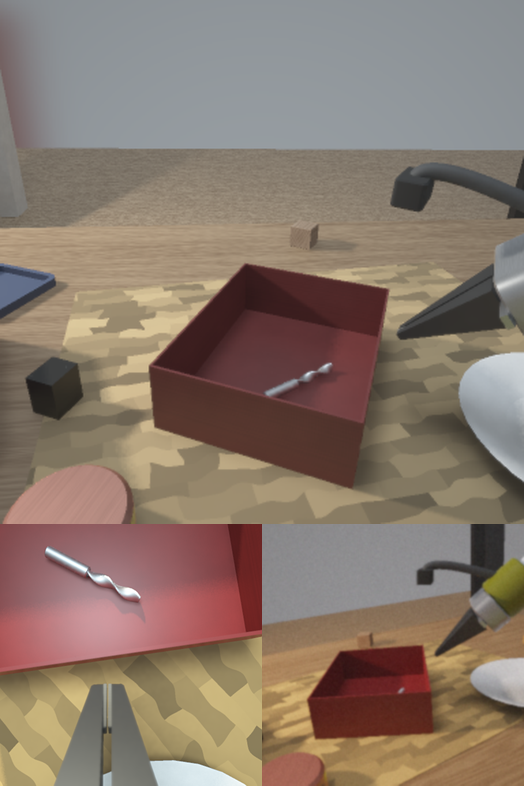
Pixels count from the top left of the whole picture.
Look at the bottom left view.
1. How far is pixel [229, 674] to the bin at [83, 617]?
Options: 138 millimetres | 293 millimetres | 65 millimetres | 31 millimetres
138 millimetres
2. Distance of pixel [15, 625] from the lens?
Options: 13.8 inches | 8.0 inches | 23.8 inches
8.0 inches
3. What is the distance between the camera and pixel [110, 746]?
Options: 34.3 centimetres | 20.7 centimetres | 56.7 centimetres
20.7 centimetres
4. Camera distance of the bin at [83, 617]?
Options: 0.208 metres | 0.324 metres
0.208 metres
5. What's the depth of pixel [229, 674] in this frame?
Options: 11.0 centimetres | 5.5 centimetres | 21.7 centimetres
21.7 centimetres
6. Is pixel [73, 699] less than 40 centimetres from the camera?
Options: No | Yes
Yes
